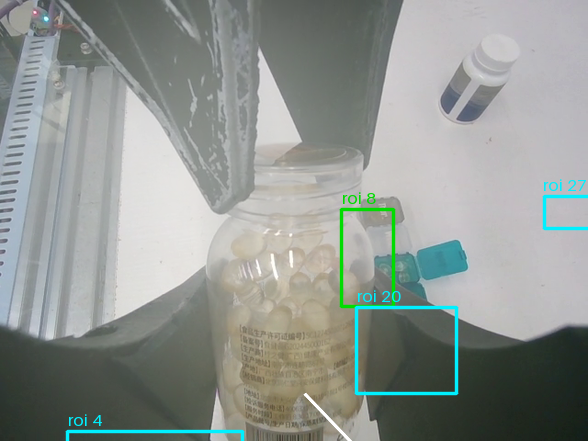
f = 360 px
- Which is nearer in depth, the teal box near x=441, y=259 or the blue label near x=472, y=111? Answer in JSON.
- {"result": "teal box"}
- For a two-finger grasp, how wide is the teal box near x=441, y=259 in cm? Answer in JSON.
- {"result_cm": 2.8}
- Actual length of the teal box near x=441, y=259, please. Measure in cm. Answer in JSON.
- {"result_cm": 4.0}
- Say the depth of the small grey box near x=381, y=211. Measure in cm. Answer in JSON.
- {"result_cm": 34.0}
